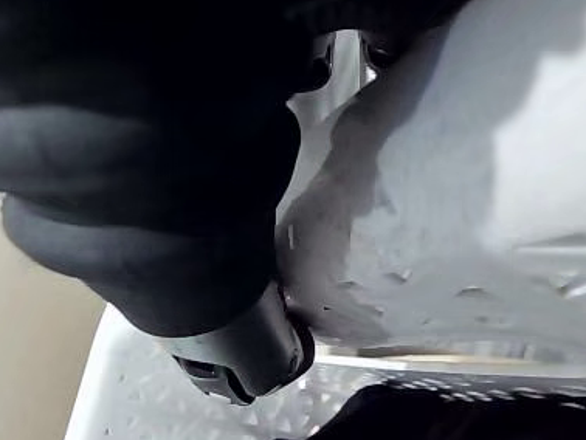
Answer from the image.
<question>Depth to the spot at pixel column 286, row 375, please.
A: 9.3 cm B: 16.6 cm</question>
<answer>A</answer>
<question>The spot at pixel column 282, row 244 to the spot at pixel column 104, row 279, how far?
A: 1.9 cm B: 6.5 cm C: 3.5 cm</question>
<answer>C</answer>
<question>i need the depth for the spot at pixel column 104, row 279
A: 6.3 cm B: 10.5 cm C: 3.7 cm</question>
<answer>A</answer>
